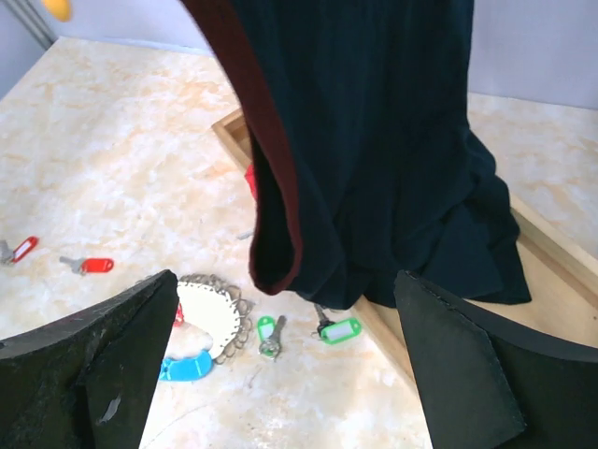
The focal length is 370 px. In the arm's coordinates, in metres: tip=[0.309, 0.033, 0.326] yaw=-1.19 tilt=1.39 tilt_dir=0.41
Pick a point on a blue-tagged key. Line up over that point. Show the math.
Blue-tagged key: pixel (185, 369)
Going straight down, the gripper lands at: (332, 378)
Offset right in the image ≈ -0.178 m
Offset up in the image ≈ 0.012 m
Image right, in the arm's axes = (cos(yaw), sin(yaw)) = (cos(-1.19), sin(-1.19)) = (0.372, -0.928)
Image up, in the arm's axes = (-sin(yaw), cos(yaw)) = (0.928, 0.372)
Move = offset right × image right + offset up × image up = -0.178 × (0.372, -0.928) + 0.012 × (0.928, 0.372) = (-0.055, 0.170) m
New position = tip + move = (0.309, 0.033) + (-0.055, 0.170) = (0.254, 0.203) m
Distance to move = √((-0.055)² + 0.170²) = 0.179 m
Already lined up (within 0.02 m)? 0.179 ≥ 0.02, so no
